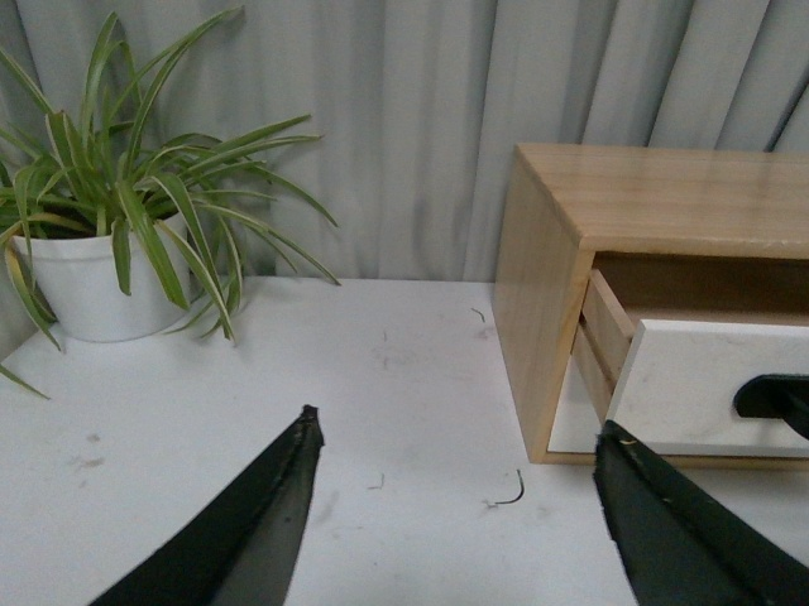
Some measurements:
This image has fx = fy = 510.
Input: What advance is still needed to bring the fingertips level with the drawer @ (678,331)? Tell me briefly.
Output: 0.130m in the pointing direction.
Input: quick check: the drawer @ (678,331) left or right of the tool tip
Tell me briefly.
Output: It's right for the drawer @ (678,331).
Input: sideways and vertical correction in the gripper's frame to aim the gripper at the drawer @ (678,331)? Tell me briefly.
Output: Move the gripper 0.126m to the right and 0.063m down.
